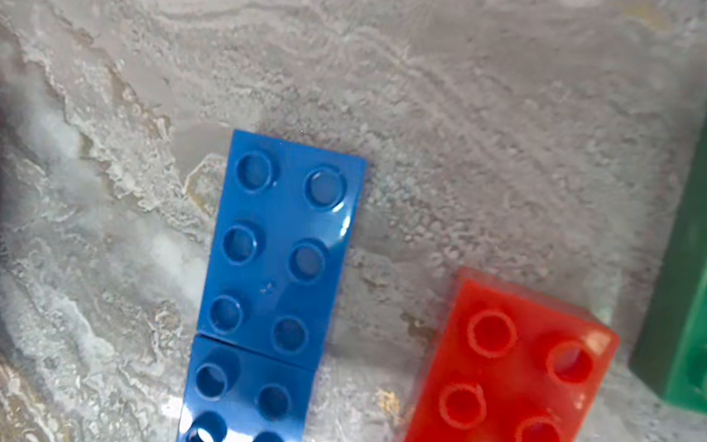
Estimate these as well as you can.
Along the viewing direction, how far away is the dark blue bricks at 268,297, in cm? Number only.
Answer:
13
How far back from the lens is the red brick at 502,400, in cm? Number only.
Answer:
13
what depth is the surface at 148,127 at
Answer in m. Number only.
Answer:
0.15
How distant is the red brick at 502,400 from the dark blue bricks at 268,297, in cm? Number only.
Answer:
6
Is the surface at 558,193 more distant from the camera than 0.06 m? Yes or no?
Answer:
Yes.
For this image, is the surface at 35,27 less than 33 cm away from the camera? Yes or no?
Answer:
Yes.
